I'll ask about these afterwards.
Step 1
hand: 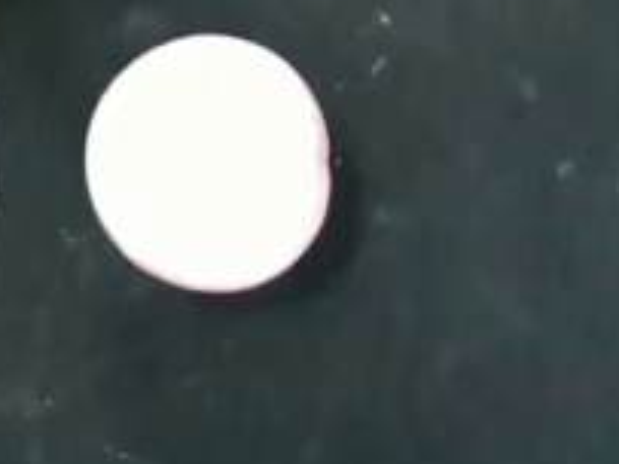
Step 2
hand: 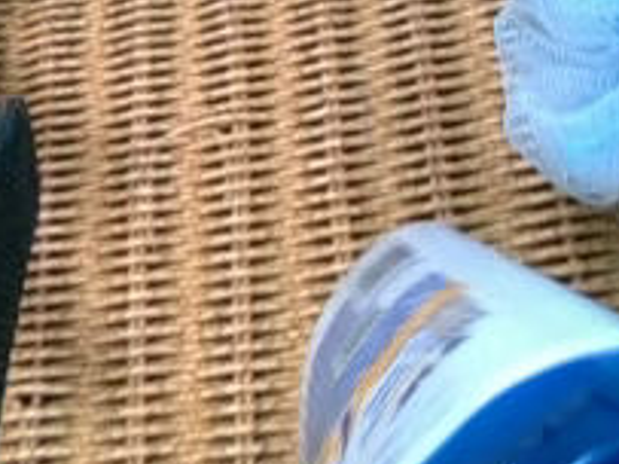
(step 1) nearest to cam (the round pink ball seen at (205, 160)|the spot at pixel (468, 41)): round pink ball seen at (205, 160)
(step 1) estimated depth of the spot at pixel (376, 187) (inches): 12
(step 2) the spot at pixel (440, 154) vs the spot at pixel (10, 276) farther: spot at pixel (440, 154)
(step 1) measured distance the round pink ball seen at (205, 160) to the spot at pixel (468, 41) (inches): 4
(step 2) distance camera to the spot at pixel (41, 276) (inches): 11
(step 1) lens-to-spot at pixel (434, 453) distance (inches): 11
